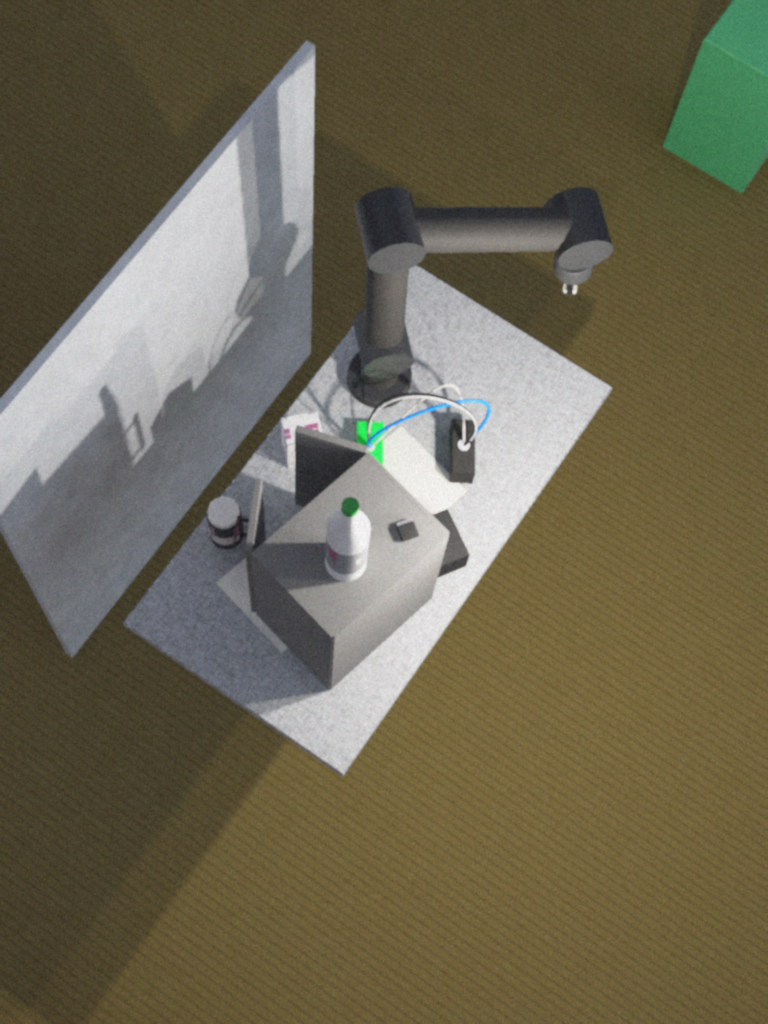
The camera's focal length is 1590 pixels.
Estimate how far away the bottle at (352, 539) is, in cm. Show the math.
Physical span ≈ 7.3 cm
Edges: (326, 538), (368, 540)
Apparent span = √((368 − 326)² + (540 − 538)²) = 42 px
Distance from the camera = focal length × physical span ÷ apparent span = 1590 × 7.3 ÷ 42 = 276.4 cm
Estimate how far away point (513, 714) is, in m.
4.12
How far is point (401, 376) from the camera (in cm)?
347.7
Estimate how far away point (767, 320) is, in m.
4.55
